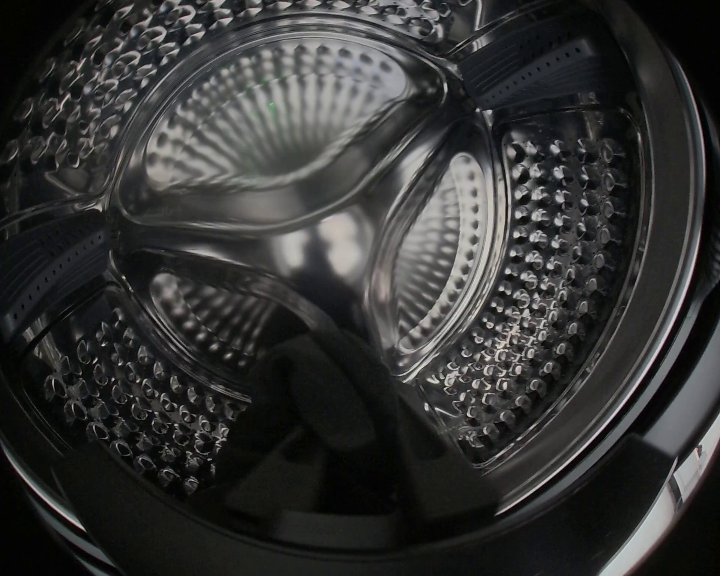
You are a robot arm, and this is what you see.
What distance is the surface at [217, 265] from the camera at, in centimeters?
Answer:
approx. 16.1cm
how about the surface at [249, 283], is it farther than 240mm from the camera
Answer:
no
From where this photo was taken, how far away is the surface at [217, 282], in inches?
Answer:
approx. 6.6in
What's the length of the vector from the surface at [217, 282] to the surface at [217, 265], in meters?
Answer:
approx. 0.017m
